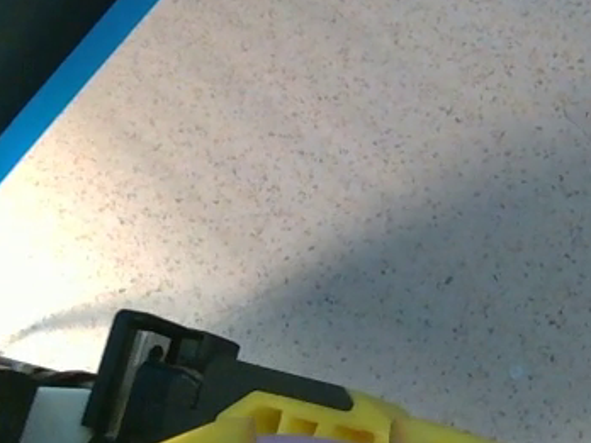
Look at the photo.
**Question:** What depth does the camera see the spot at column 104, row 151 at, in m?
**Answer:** About 0.571 meters.

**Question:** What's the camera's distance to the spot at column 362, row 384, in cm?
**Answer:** About 38.7 centimeters.

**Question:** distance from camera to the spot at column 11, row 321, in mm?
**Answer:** About 546 millimeters.

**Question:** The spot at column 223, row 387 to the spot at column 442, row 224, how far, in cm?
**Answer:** About 25.5 centimeters.

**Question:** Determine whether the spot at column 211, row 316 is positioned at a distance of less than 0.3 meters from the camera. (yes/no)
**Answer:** No.

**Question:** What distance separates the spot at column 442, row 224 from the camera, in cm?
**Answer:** About 40.1 centimeters.

